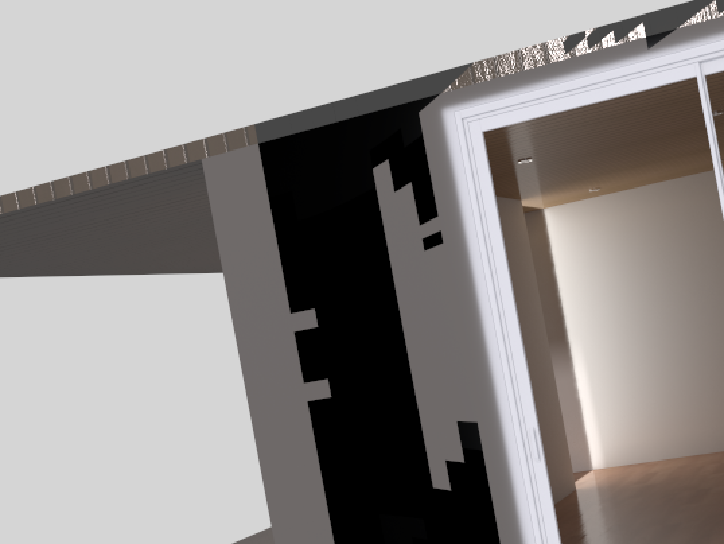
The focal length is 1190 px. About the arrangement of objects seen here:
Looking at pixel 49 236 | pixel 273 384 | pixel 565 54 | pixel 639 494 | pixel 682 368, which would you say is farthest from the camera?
pixel 682 368

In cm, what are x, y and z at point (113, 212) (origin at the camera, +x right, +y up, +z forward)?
(-151, 36, 747)

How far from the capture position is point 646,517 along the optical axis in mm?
8551

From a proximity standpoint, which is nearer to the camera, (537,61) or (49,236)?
(537,61)

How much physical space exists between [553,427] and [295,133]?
17.4 feet

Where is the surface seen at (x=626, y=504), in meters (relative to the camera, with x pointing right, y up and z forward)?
(2.11, -1.85, 9.34)

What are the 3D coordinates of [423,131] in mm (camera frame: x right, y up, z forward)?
(295, 672, 5765)

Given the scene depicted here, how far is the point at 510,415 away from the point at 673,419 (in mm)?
6459

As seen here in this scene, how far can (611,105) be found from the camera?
6879mm

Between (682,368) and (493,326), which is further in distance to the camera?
(682,368)

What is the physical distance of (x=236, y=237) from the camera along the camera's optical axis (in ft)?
20.4

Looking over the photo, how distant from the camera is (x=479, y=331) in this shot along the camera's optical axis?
565 centimetres

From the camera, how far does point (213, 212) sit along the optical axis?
247 inches

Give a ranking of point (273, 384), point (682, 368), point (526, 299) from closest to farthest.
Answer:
point (273, 384) < point (526, 299) < point (682, 368)

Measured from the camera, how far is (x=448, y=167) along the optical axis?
571 cm

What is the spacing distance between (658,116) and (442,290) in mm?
2607

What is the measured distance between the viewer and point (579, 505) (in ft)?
32.0

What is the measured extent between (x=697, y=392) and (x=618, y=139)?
162 inches

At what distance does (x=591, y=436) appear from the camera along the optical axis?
11903 mm

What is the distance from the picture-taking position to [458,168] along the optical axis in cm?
569

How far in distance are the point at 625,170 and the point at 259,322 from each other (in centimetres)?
494

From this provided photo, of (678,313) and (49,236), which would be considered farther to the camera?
(678,313)

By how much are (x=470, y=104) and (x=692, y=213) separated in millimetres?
6399
